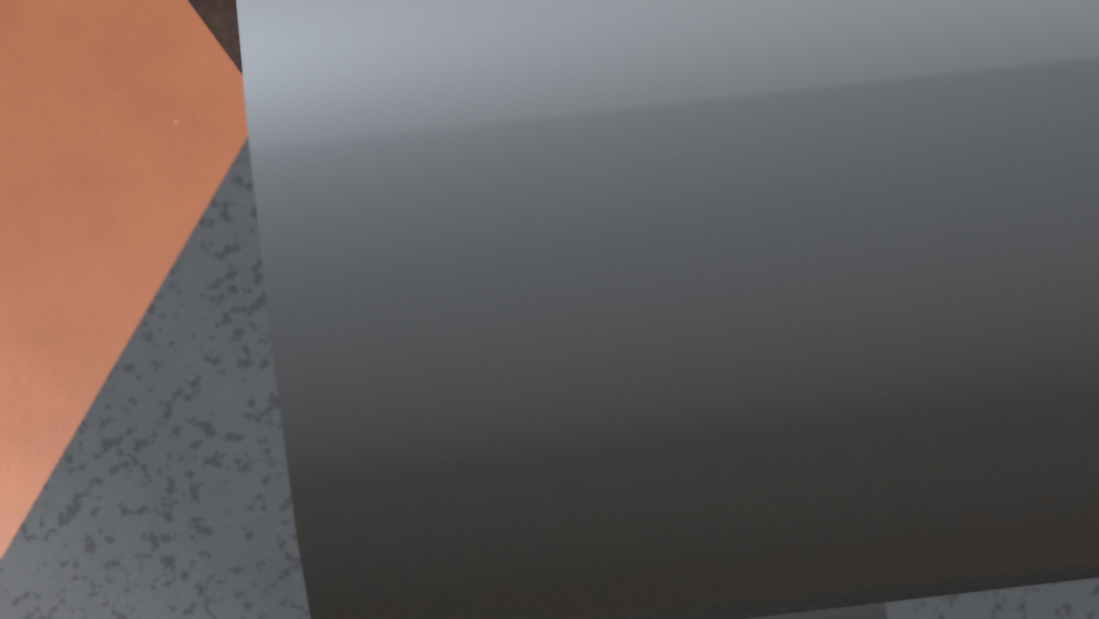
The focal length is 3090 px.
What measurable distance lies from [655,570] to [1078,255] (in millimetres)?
59

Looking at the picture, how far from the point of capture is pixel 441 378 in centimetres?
32.5

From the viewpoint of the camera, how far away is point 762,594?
35.1cm

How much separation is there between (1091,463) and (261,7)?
103mm

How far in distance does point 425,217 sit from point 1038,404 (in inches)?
2.73

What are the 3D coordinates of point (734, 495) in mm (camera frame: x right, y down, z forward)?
(20, 20, 335)

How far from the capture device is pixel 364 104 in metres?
0.324

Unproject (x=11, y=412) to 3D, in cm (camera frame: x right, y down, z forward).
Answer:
(-14.5, 2.8, 83.1)

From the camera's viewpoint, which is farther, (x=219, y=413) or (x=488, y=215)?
(x=219, y=413)

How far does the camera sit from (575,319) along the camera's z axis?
1.061ft

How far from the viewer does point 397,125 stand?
322mm

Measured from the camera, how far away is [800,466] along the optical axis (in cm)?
33.3

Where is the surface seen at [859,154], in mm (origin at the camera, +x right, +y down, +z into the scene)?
(32, -16, 325)

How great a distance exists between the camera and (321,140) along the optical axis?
0.322 m

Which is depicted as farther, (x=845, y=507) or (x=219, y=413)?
(x=219, y=413)

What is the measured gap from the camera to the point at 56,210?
857 millimetres

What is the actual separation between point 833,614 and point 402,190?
0.338 meters

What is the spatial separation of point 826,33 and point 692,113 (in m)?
0.017

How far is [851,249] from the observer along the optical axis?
325 mm

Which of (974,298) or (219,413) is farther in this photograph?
(219,413)
